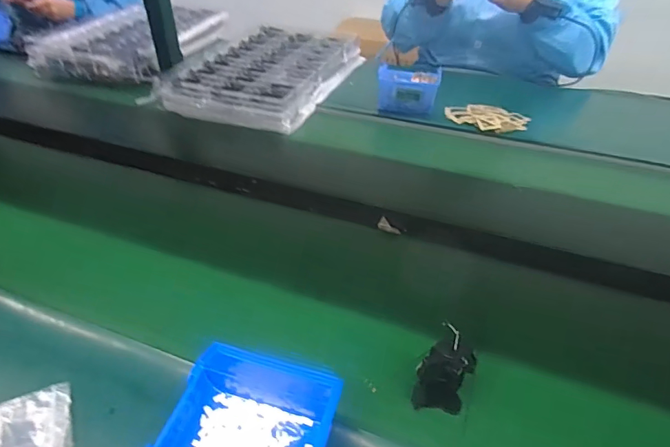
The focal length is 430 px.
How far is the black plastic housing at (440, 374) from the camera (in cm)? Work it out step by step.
Edges: (447, 321), (416, 409)
Physical size: about 9.0 cm
Apparent size = sqrt((447 - 416)^2 + (409 - 321)^2) = 93 px
Distance from the camera = focal length * physical size / apparent size = 430 * 9.0 / 93 = 41.6 cm
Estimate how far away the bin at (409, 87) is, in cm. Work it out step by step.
Edges: (377, 83), (440, 83)
Physical size: about 13.0 cm
Apparent size = 440 - 377 = 63 px
Distance from the camera = focal length * physical size / apparent size = 430 * 13.0 / 63 = 88.7 cm
